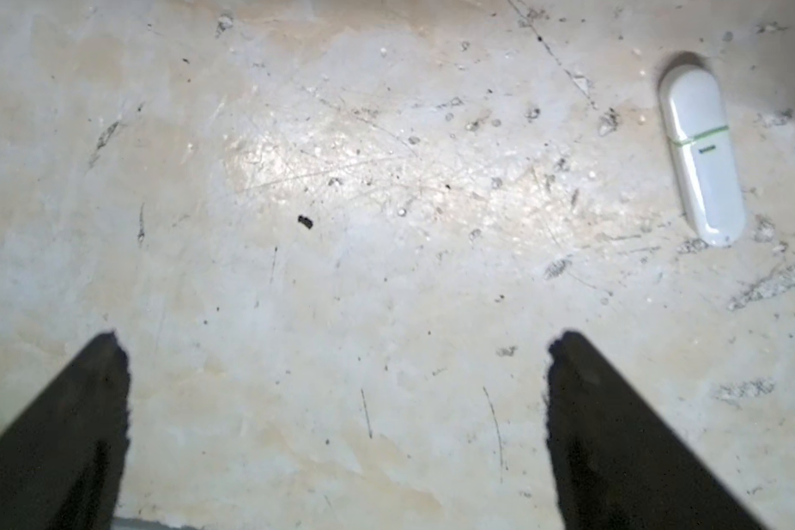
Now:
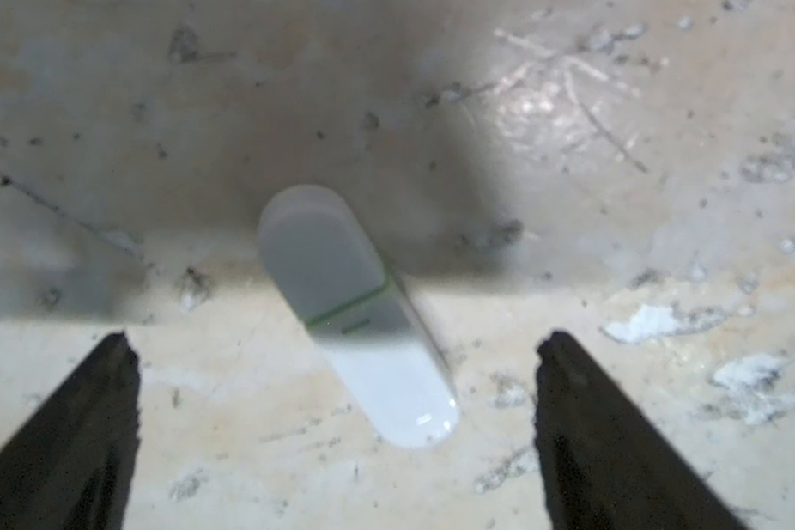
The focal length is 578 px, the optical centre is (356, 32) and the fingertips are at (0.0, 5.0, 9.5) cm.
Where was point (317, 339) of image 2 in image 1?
[677, 160]
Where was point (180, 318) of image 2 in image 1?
[595, 141]
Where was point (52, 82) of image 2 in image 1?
out of view
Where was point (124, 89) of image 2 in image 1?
out of view
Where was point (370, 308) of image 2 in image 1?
[717, 139]
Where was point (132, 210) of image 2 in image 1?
[594, 67]
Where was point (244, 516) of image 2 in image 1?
[583, 299]
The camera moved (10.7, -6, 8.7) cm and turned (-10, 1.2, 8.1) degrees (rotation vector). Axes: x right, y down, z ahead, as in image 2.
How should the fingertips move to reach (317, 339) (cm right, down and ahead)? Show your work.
Same point in image 1: (677, 160)
Lens distortion: small
Corrected for the turn = (677, 160) rotated by (10, -1.2, -8.1) degrees = (664, 13)
Parallax in x = 664 − 317 = 347 px
Pixels from centre = 664 − 356 = 308 px
Depth = (focal length × move right − pixels from centre × move ahead) ÷ parallax = (578 × 10.7 − 308 × 8.7) ÷ 347 = (6184.6 − 2679.6) ÷ 347 = 3505 ÷ 347 = 10.1 cm
Right of the camera ≈ -0.7 cm
Down from the camera ≈ 5.0 cm
From the fingertips = (right, down, depth) − fingertips = (-0.7, 5.0, 10.1) − (0.0, 5.0, 9.5) = (-0.7, 0.0, 0.6) cm
Between the fingers? maybe
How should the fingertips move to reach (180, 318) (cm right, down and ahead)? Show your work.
Same point in image 1: (595, 141)
Lens distortion: small
Corrected for the turn = (595, 141) rotated by (10, -1.2, -8.1) degrees = (584, 6)
Parallax in x = 584 − 180 = 404 px
Pixels from centre = 584 − 356 = 228 px
Depth = (focal length × move right − pixels from centre × move ahead) ÷ parallax = (578 × 10.7 − 228 × 8.7) ÷ 404 = (6184.6 − 1983.6) ÷ 404 = 4201 ÷ 404 = 10.4 cm
Right of the camera ≈ -3.2 cm
Down from the camera ≈ 4.8 cm
From the fingertips = (right, down, depth) − fingertips = (-3.2, 4.8, 10.4) − (0.0, 5.0, 9.5) = (-3.2, -0.2, 0.9) cm
Between the fingers? maybe
